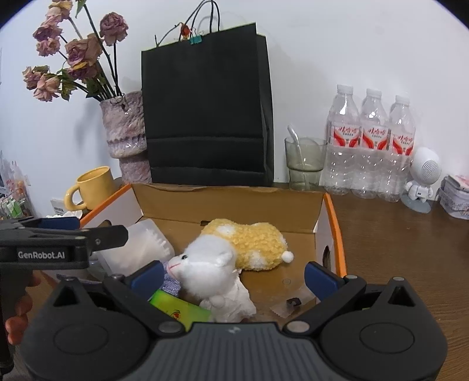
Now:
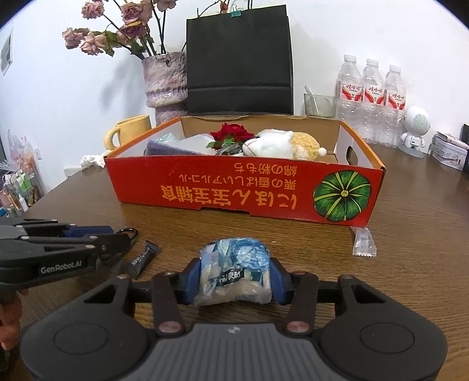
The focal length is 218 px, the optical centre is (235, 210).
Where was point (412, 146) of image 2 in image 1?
[418, 197]
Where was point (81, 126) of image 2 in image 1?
[61, 161]
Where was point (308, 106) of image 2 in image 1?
[291, 156]
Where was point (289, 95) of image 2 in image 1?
[261, 148]
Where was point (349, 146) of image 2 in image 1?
[327, 246]
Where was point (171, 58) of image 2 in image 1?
[127, 101]
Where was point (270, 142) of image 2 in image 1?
[200, 273]
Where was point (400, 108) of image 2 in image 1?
[406, 154]
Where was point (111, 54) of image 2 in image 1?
[67, 98]
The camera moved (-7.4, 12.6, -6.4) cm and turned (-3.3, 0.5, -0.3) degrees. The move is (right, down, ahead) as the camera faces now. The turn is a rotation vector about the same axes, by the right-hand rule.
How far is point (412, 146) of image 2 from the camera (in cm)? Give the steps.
In image 1: (418, 197)
Lens distortion: too large to triangulate
Estimated depth ~ 42.7 cm
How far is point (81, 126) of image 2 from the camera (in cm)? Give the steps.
In image 1: (61, 161)
Lens distortion: too large to triangulate
Estimated depth ~ 78.0 cm
